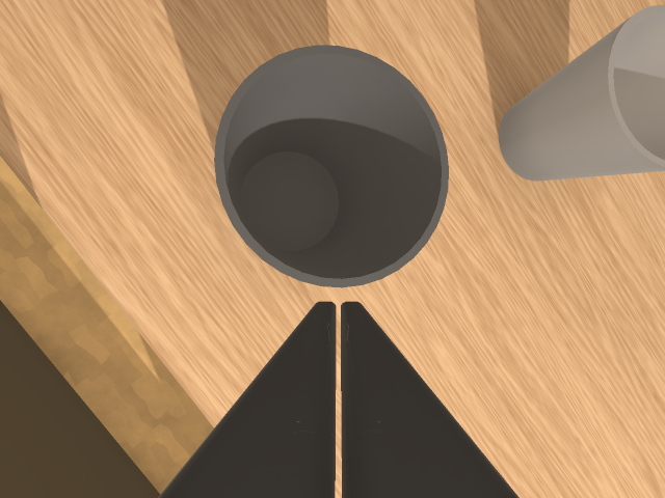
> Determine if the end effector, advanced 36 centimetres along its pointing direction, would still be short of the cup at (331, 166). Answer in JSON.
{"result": false}
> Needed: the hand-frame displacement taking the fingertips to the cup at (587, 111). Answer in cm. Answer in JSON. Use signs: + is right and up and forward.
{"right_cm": 11.2, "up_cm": 2.0, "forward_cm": 13.3}
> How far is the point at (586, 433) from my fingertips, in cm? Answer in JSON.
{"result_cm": 27.2}
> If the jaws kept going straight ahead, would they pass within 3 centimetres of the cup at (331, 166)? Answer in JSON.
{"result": true}
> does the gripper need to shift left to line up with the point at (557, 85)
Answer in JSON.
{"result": false}
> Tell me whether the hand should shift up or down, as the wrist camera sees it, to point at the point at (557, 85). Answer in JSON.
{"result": "up"}
